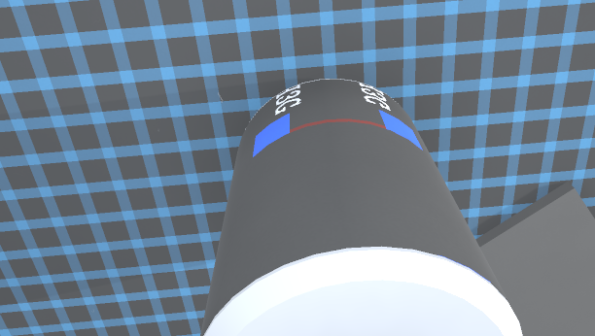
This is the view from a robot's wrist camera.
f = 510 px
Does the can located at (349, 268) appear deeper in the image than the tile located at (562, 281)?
No.

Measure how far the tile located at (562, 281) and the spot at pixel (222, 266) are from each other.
Roughly 183 mm.

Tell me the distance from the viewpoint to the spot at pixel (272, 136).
Roughly 156 mm.

